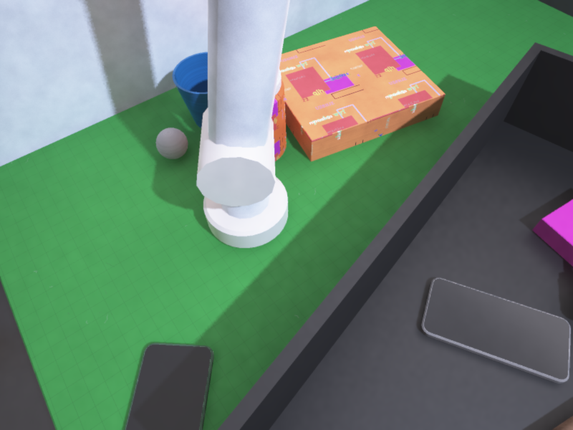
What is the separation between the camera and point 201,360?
428mm

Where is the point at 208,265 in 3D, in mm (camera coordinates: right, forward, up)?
(-92, 499, -60)

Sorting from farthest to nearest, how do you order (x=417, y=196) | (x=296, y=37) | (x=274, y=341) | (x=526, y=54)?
(x=296, y=37) > (x=526, y=54) > (x=274, y=341) > (x=417, y=196)

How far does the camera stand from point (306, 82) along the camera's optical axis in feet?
2.038

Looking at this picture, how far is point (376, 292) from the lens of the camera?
471 mm

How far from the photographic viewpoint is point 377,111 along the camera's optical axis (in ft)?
1.909

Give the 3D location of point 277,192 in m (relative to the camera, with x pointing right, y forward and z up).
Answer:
(-0.011, 0.514, 0.027)

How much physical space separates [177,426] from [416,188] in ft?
1.043

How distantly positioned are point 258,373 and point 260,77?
0.285m

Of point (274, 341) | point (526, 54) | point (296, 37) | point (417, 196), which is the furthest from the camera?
point (296, 37)

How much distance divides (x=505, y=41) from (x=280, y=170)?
0.482 meters

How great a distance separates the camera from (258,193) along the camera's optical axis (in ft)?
1.427

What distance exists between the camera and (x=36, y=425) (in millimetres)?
1262

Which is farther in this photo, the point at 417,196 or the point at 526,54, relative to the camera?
the point at 526,54

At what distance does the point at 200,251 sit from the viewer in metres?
0.510

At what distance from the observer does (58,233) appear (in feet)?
1.741

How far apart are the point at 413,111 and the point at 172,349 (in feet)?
1.453

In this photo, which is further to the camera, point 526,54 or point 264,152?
point 526,54

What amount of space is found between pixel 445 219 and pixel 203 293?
0.306 m

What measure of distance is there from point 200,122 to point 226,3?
0.338 meters

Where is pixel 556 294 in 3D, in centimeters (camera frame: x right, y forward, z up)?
(29.6, 46.4, -8.7)

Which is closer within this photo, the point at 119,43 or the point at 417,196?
the point at 417,196

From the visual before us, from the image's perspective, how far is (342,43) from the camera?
67.3 centimetres
